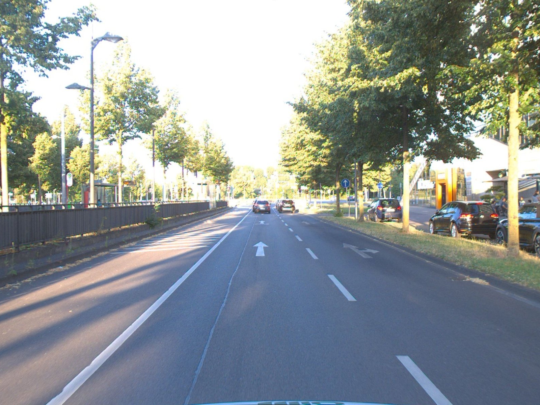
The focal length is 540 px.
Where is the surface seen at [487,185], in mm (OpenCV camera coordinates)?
(18510, -1398, 46342)

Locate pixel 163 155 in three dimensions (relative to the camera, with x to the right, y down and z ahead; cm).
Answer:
(-628, -264, 3228)

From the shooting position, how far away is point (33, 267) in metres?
11.1

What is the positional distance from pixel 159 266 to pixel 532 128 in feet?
36.4

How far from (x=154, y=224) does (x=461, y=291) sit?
1751 centimetres

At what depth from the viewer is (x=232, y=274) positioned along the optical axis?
11506 mm

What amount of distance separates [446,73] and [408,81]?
119cm

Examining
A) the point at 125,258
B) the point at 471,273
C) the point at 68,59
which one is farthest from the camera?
the point at 125,258

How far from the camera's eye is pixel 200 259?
14478 mm

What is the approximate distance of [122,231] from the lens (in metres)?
20.6

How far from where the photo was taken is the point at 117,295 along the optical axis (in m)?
9.18

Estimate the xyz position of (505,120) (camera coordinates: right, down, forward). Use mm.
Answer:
(5793, -1920, 13396)

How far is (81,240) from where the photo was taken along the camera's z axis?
15938 mm

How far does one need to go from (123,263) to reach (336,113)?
9.74 meters

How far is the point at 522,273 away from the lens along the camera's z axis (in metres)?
10.5

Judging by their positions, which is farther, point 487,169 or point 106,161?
point 106,161

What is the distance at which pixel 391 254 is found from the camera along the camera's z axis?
53.3ft

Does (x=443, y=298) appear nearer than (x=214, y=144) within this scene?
Yes

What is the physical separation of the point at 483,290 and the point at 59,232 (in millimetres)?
10387

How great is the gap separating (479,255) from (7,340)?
11.2 metres

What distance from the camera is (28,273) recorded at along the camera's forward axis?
1074 centimetres

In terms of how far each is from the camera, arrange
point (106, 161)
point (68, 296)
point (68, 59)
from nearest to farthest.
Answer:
point (68, 296), point (68, 59), point (106, 161)
